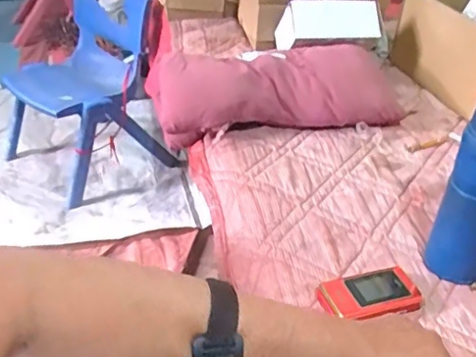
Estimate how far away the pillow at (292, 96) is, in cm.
93.1
